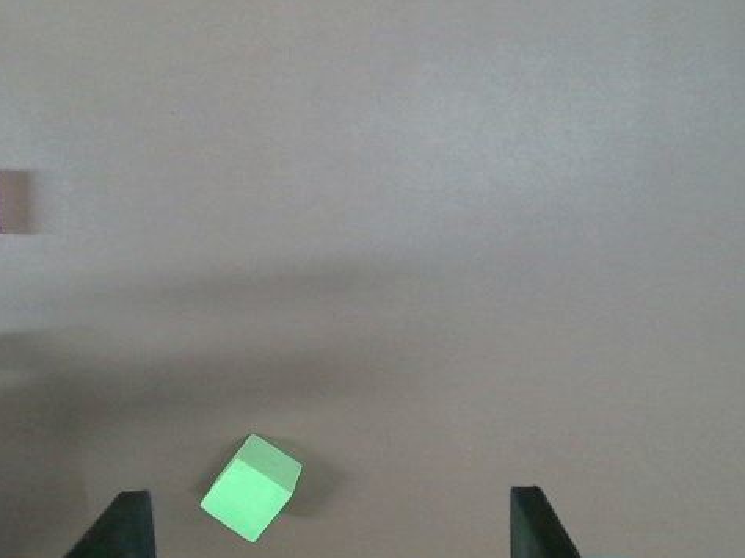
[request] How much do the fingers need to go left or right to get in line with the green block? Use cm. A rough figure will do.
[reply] 9 centimetres to the left
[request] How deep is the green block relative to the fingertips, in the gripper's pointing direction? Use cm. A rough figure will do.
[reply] ~35 centimetres
